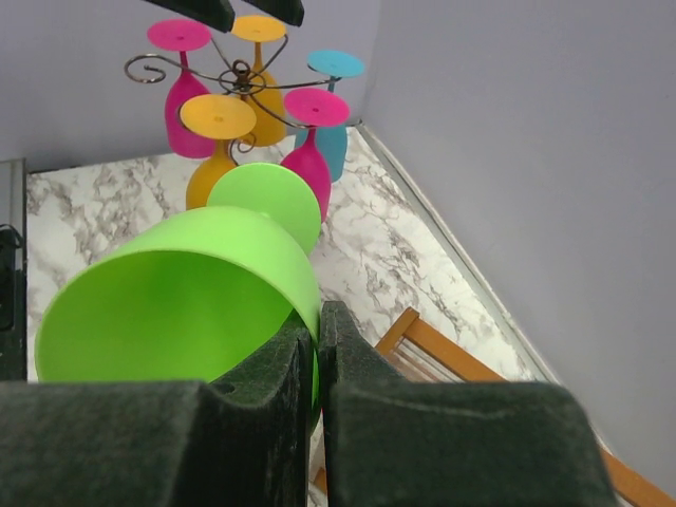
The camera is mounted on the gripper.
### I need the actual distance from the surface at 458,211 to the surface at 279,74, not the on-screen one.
That's roughly 48.1 cm.

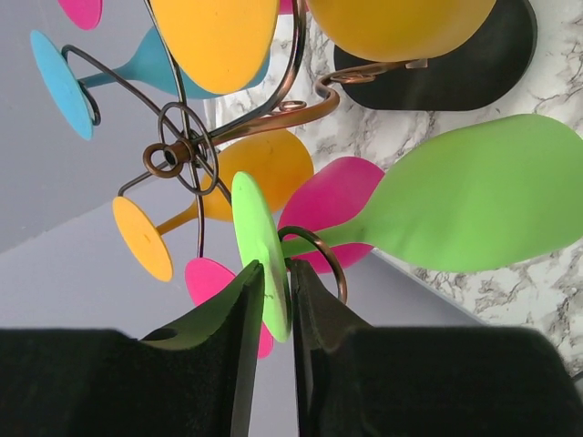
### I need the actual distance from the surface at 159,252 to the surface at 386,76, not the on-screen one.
That's roughly 32.7 cm.

